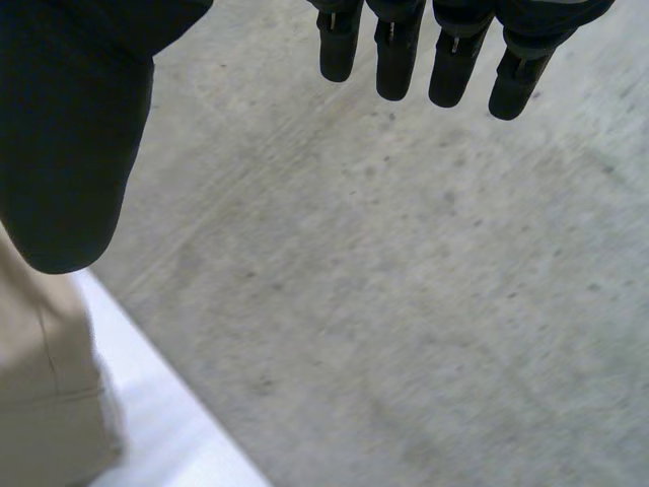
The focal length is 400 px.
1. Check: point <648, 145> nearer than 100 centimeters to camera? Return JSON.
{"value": true}
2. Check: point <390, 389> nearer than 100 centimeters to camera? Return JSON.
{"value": true}
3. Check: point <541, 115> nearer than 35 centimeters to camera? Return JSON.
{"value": false}
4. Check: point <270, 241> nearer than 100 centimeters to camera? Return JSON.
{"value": true}
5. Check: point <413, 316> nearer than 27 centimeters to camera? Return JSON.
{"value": false}
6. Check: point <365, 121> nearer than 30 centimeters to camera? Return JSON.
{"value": false}
